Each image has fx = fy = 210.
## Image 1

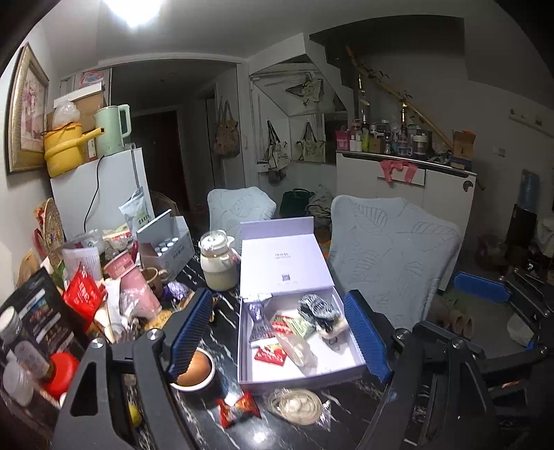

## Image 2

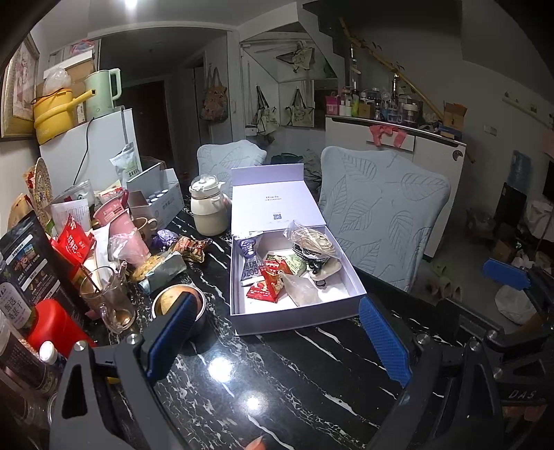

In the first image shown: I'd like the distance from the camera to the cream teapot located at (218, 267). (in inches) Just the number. 21.1
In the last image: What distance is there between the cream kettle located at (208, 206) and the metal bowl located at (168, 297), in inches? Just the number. 11.2
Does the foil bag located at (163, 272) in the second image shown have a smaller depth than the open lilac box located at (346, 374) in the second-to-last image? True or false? false
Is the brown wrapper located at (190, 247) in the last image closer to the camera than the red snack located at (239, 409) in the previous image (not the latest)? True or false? false
